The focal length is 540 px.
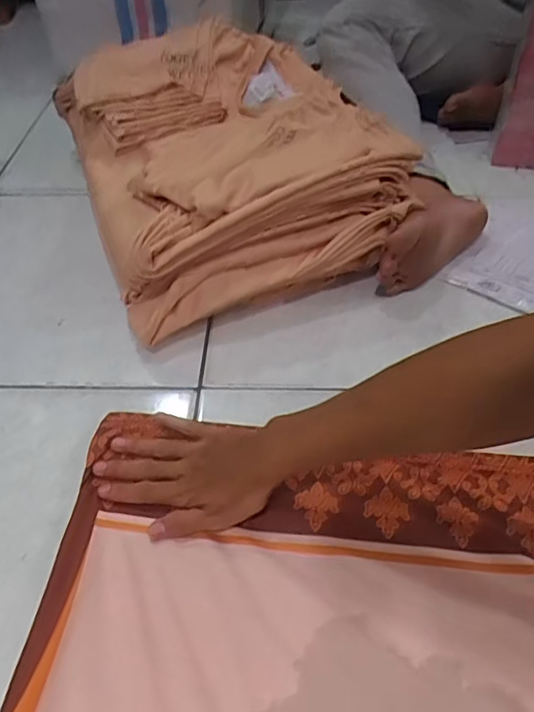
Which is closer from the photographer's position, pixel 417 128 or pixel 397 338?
pixel 397 338

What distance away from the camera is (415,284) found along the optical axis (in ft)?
2.283

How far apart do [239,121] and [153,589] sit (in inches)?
23.78

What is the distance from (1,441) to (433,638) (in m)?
0.442

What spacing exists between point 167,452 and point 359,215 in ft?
1.143

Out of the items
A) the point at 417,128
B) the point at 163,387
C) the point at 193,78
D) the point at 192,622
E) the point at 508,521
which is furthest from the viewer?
the point at 417,128

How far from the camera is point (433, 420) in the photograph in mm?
354

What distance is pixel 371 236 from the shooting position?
2.110 feet

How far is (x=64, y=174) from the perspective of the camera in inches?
50.54

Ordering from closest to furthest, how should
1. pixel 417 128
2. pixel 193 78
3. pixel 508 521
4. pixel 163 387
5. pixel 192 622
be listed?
pixel 192 622 < pixel 508 521 < pixel 163 387 < pixel 193 78 < pixel 417 128

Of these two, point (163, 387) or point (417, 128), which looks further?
point (417, 128)

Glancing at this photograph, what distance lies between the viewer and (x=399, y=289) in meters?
0.692

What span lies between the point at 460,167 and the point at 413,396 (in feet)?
2.341

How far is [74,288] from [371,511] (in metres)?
0.465

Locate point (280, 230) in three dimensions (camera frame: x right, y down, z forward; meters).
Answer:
(0.016, -0.144, 0.618)

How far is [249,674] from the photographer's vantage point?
1.343 feet

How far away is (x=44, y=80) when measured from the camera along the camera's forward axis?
1317mm

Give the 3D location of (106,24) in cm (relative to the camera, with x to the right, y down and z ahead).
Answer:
(-32.3, -66.9, 108.3)

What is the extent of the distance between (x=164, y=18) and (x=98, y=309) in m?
0.698

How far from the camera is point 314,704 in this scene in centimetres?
39.4

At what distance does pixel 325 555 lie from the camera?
18.32 inches

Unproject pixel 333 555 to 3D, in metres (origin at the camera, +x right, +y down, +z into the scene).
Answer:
(0.057, 0.171, 0.465)

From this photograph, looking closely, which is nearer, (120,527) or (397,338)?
(120,527)
